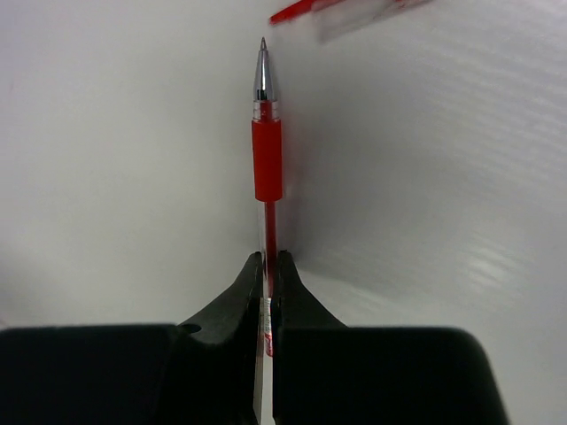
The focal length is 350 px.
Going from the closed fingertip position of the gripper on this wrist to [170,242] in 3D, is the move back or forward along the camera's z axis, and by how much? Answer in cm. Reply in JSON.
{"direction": "forward", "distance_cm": 2.6}

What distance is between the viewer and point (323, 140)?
12.7cm

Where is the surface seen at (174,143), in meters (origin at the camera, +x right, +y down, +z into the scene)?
(-0.048, -0.031, 0.150)

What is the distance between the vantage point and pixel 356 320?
156mm

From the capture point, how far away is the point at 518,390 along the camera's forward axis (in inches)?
5.64

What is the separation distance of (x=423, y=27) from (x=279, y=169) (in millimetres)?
64

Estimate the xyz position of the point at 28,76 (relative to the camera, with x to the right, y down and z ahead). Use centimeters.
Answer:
(-12.0, -6.5, 16.2)

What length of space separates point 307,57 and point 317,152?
3.3 centimetres

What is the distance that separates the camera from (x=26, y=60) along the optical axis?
15.8cm

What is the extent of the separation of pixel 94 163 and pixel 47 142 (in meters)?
0.03

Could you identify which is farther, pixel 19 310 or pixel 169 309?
pixel 19 310

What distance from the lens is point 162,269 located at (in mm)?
185

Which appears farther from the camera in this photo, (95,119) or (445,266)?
(95,119)

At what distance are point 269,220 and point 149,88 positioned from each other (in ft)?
0.24

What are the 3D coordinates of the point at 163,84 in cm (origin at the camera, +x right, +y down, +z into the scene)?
(-4.9, -5.3, 14.0)

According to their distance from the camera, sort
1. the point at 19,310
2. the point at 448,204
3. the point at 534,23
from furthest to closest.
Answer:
1. the point at 19,310
2. the point at 448,204
3. the point at 534,23

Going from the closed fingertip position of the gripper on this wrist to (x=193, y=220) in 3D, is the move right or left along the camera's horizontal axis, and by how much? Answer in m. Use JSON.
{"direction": "left", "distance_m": 0.038}

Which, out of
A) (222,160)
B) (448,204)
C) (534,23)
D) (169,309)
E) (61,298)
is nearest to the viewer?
(534,23)

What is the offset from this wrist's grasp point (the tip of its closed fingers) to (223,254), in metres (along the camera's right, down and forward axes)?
(-0.024, -0.001, 0.017)

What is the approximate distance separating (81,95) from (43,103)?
0.03 m

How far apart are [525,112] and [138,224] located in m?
0.17

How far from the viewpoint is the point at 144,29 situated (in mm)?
133

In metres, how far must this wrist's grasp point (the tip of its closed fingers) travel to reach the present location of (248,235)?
0.02

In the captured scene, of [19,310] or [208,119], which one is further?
[19,310]

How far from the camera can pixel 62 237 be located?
203mm

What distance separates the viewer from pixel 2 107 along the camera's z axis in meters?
0.18

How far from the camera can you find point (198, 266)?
0.17 m
